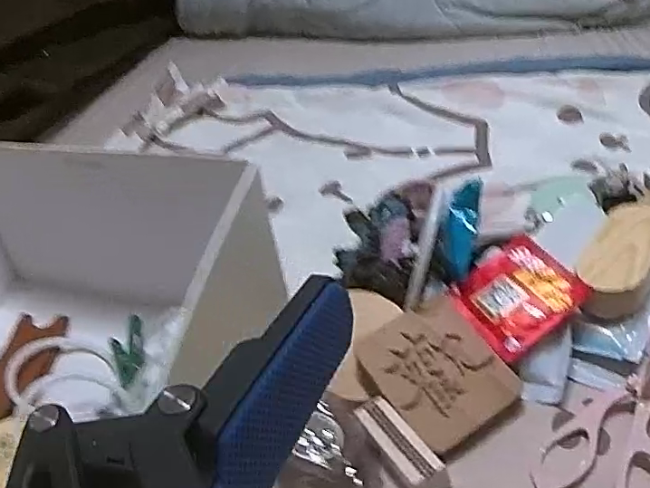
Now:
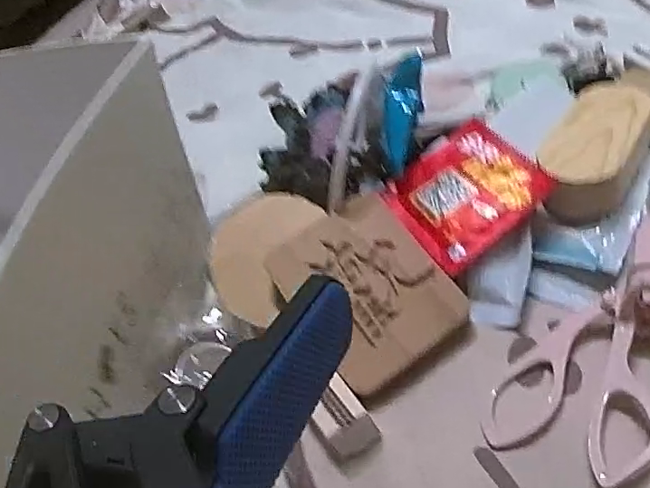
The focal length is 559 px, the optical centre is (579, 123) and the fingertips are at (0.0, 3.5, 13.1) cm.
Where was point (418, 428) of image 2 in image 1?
[483, 479]
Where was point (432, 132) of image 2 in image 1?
[485, 242]
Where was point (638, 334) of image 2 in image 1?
out of view
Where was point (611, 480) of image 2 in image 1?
out of view
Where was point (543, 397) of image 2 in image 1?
[580, 456]
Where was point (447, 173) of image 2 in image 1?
[501, 280]
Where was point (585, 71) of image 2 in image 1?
[611, 187]
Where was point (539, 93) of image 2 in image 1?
[574, 210]
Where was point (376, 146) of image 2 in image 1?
[441, 254]
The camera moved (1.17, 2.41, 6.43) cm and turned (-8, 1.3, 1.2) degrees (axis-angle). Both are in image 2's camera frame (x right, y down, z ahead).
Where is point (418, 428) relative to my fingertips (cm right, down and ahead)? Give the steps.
In image 1: (483, 479)
Lens distortion: too large to triangulate
Depth ~ 18.3 cm
Right of the camera ~ -6.1 cm
Down from the camera ~ 11.6 cm
Offset = (right, down, depth) - fingertips = (-6.1, 11.6, 18.3) - (0.0, 3.5, 13.1) = (-6.1, 8.1, 5.2) cm
Is that point where the fingertips would close? no
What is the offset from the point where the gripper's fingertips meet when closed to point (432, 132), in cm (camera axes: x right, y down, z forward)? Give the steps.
In image 1: (485, 242)
Lens distortion: small
Without the rotation = (485, 242) rotated by (8, -1.3, -1.2) degrees = (476, 165)
Parallax in x = 476 - 432 = 44 px
Pixels from centre = 476 - 579 = -103 px
Depth = (focal length * move right - pixels from centre * move ahead) / parallax = (559 * 1.17 - (-103) * 6.43) / 44 = (654.03 - (-662.29)) / 44 = 1316.32 / 44 = 29.9 cm
Right of the camera ~ -8.1 cm
Down from the camera ~ 0.5 cm
Offset = (right, down, depth) - fingertips = (-8.1, 0.5, 29.9) - (0.0, 3.5, 13.1) = (-8.1, -3.0, 16.8) cm
Is that point where the fingertips would close? no
